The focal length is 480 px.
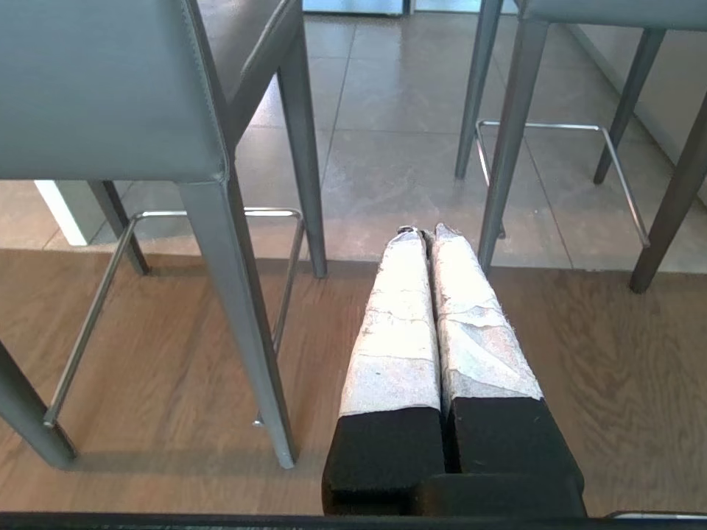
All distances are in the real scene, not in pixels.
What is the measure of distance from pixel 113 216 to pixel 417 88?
3.865ft

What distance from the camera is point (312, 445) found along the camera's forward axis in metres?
0.77

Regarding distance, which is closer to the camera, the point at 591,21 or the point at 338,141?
the point at 591,21

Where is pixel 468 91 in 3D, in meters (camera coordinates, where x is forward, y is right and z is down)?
(1.142, 0.279, -0.418)

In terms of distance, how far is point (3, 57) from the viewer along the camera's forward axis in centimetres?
31.5

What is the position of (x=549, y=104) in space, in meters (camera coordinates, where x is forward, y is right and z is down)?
(1.623, 0.680, -0.559)

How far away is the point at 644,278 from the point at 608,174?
46.8cm

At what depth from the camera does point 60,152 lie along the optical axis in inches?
14.36

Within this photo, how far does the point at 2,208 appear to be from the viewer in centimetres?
123.1

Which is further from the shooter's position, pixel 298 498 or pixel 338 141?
pixel 338 141

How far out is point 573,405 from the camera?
31.75 inches

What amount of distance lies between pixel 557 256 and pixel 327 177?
631mm

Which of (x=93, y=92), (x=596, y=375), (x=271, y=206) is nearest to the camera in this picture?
(x=93, y=92)

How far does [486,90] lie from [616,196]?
26.57 inches

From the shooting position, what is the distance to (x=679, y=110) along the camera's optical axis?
1.22 meters

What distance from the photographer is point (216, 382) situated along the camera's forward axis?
33.76 inches

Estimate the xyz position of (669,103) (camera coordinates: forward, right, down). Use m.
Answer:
(1.269, 0.878, -0.449)

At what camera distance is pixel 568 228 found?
3.752 ft

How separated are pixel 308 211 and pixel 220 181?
511mm

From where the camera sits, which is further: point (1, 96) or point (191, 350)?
point (191, 350)

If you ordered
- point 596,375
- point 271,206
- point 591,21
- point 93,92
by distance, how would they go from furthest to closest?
point 271,206, point 596,375, point 591,21, point 93,92

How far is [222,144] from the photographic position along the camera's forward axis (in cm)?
36.4

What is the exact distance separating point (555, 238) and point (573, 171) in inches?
12.71
